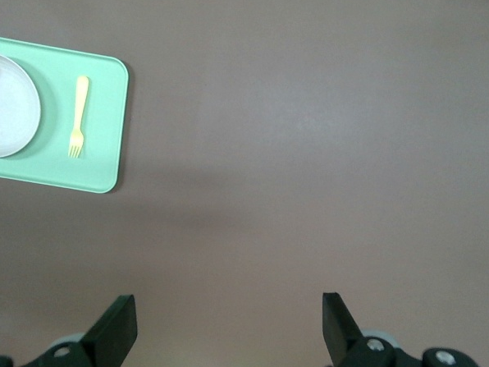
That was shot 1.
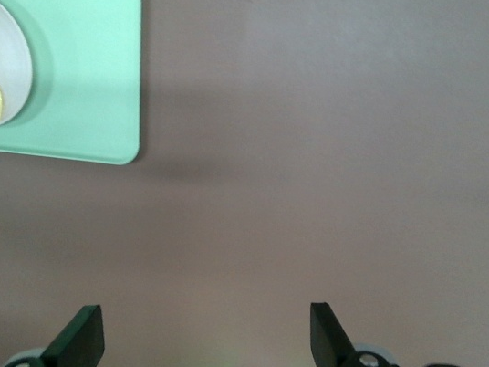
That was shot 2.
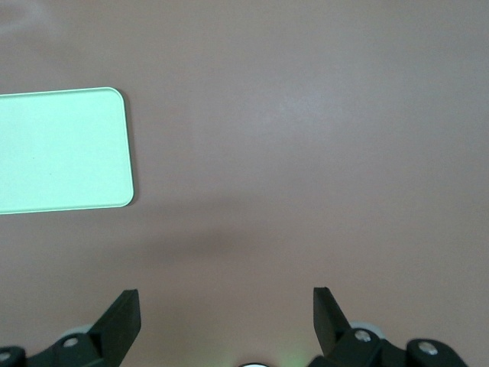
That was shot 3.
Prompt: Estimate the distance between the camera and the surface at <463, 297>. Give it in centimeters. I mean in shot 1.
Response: 67.5

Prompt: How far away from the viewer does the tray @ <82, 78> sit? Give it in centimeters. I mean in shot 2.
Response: 50.6

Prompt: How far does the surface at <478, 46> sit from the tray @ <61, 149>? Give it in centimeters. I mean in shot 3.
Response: 93.5

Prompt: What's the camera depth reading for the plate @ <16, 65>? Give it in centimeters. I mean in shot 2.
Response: 50.1

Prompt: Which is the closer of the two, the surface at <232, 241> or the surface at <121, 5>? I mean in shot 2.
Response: surface at <121, 5>

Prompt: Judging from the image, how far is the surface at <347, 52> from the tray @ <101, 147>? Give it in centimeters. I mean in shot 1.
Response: 51.7

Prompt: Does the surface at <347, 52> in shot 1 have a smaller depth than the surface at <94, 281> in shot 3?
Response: Yep

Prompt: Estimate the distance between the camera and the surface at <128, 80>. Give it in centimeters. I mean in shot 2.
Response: 50.3

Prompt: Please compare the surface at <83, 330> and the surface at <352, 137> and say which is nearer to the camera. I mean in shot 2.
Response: surface at <83, 330>

